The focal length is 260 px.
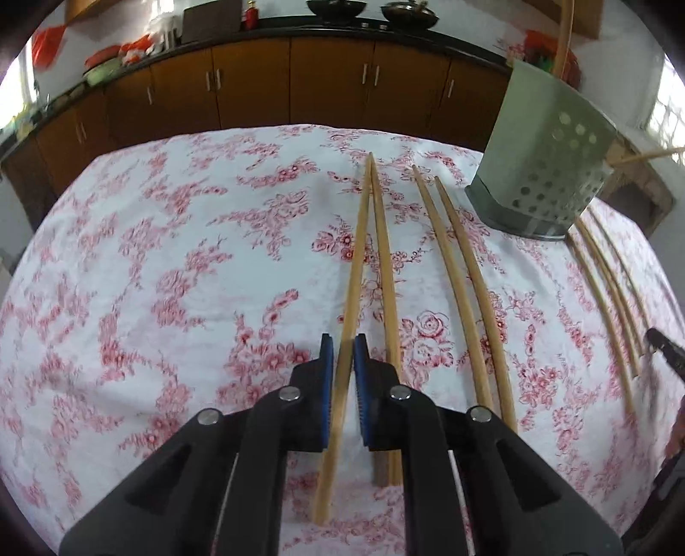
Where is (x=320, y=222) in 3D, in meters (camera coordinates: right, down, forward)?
(-0.015, -0.040, 0.183)

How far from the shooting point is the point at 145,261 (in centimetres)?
14.9

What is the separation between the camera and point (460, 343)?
138 mm

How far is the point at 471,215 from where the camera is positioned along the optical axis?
8.24 inches

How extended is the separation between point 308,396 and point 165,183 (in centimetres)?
24.5

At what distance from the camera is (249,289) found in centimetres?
14.6

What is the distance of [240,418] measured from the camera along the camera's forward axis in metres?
0.068

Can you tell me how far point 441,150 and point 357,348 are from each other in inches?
10.82

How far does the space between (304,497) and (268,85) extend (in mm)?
1403

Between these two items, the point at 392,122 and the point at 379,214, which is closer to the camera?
the point at 379,214

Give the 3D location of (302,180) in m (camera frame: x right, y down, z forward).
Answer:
(-0.034, -0.084, 0.211)

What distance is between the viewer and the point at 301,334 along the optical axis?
13.3cm

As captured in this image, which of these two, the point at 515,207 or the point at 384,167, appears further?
the point at 384,167

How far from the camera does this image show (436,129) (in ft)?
3.943

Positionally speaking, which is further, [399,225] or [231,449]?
[399,225]

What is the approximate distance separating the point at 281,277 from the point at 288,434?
0.100 m

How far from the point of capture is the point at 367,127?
1.210 m
